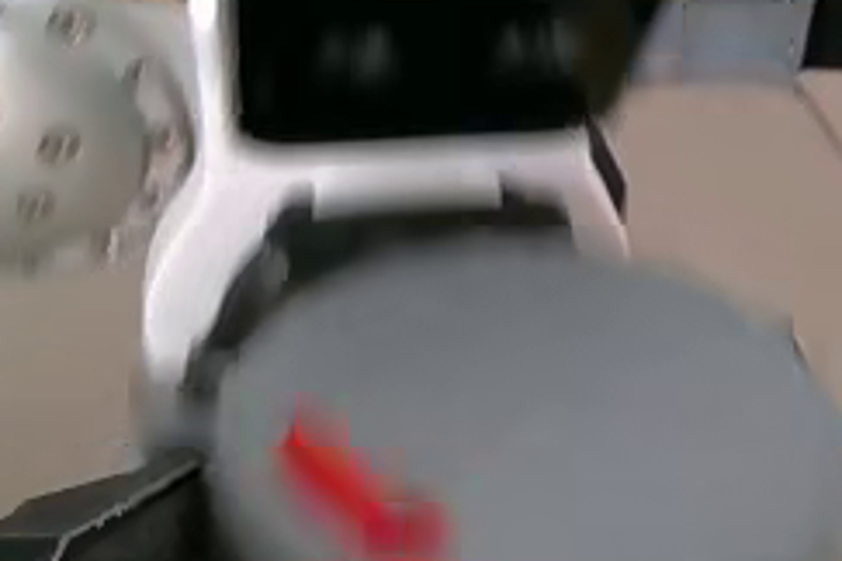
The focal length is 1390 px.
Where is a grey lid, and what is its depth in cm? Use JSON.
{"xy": [628, 444], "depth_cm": 9.4}
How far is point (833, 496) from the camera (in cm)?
9.3
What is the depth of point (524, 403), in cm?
9.8
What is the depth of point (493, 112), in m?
0.140
